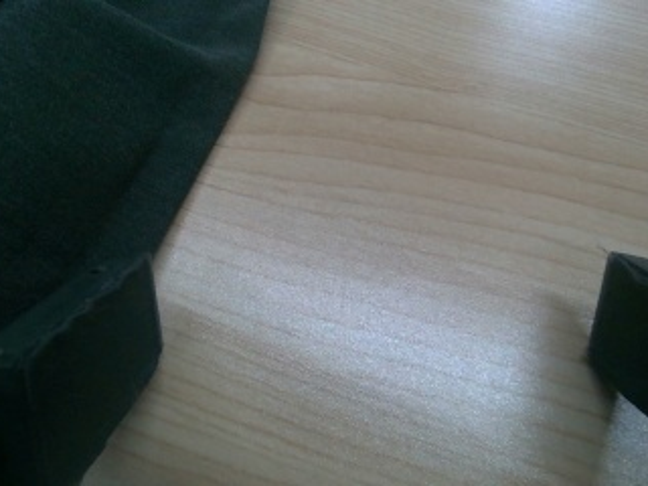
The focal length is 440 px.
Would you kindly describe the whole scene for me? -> The view looks down on a pale surface with a wood-grain pattern, with light reflecting off it. A dark, greenish fabric covers the upper left, and the dark gripper fingers show at the lower left and right edges. The middle of the surface between the fingers is empty.
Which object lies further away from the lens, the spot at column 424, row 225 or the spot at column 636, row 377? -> Of the spot at column 424, row 225 and the spot at column 636, row 377, the one sitting further away is the spot at column 424, row 225.
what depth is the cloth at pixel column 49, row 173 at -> The estimated depth of the cloth at pixel column 49, row 173 from the camera is 101 millimeters.
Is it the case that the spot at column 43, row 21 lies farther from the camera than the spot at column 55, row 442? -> yep
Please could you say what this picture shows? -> It shows a close view of a light wood-grain surface with a dark piece of fabric at the upper left and two dark gripper fingers at the sides.
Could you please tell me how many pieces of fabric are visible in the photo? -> Just one.
